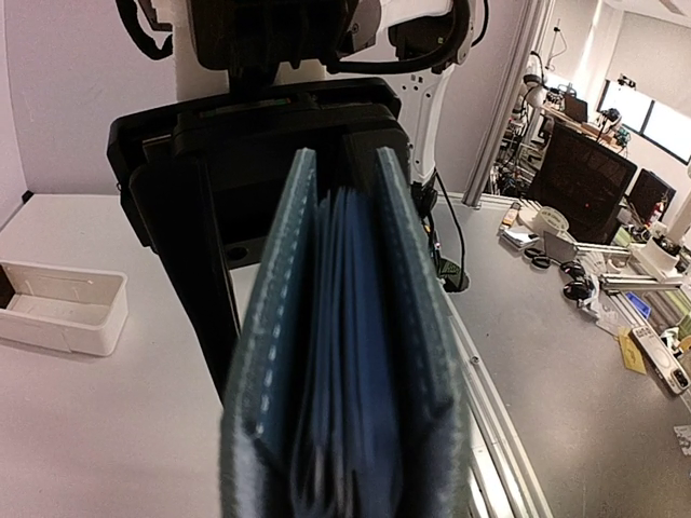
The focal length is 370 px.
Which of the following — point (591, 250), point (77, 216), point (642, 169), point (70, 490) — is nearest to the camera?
point (70, 490)

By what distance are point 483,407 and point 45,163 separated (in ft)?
3.040

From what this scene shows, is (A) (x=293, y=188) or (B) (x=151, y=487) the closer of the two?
(A) (x=293, y=188)

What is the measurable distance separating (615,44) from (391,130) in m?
6.007

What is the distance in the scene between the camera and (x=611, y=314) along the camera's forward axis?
59.1cm

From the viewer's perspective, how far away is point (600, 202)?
1.544 m

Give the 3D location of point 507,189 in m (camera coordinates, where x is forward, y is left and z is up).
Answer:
(2.695, -1.375, 0.508)

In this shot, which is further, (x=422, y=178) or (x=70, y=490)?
(x=422, y=178)

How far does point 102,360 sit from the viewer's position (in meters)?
0.371

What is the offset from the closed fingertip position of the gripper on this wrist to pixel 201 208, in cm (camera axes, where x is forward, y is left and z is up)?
(0.0, 3.5, 6.5)

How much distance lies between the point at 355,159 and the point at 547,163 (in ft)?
6.932

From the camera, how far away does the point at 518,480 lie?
0.321 m

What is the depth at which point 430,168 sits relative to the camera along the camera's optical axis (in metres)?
0.510

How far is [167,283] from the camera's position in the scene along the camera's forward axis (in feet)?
1.638

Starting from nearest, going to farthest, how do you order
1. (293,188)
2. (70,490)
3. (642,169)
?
(293,188), (70,490), (642,169)

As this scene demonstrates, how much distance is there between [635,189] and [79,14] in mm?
5071

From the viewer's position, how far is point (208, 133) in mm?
98

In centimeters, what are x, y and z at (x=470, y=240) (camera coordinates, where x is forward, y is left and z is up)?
(72.3, -27.6, 2.7)

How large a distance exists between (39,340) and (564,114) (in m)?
3.394

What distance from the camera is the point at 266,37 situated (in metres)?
0.072

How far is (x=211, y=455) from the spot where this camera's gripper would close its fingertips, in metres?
0.298

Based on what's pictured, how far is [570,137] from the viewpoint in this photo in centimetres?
159.0

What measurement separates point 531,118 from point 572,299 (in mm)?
2736

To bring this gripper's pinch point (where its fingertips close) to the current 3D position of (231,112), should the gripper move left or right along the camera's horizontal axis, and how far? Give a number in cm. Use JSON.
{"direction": "left", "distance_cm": 3.2}

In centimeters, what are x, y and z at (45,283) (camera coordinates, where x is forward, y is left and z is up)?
(40.0, 40.1, -4.2)

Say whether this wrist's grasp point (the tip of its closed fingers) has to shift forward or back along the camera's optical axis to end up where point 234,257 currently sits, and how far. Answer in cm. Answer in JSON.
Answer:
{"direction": "forward", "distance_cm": 4.5}

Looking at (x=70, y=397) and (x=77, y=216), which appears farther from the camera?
(x=77, y=216)
